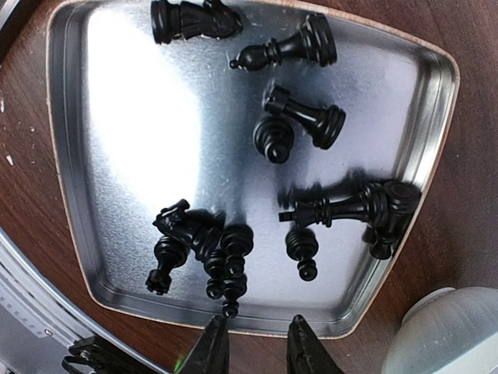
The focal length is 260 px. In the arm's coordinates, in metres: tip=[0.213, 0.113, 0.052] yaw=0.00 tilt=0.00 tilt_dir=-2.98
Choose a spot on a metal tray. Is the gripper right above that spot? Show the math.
Metal tray: at (132, 125)
Where the gripper would land: (256, 255)
Gap right in the image ≈ -0.052 m
Gap up in the image ≈ 0.070 m
Image right, in the arm's axes = (cos(yaw), sin(yaw)) = (cos(0.00), sin(0.00)) = (1.000, 0.000)
Image up, in the arm's axes = (-sin(yaw), cos(yaw)) = (0.000, 1.000)
Move = gap right * image right + gap up * image up = -0.052 * (1.000, 0.000) + 0.070 * (0.000, 1.000) = (-0.052, 0.070) m
Target = tip + move = (0.213, 0.113) + (-0.052, 0.070) = (0.161, 0.183) m
Distance to move = sqrt((-0.052)^2 + 0.070^2) = 0.087 m
Lined up (within 0.02 m)? 0.087 >= 0.02, so no
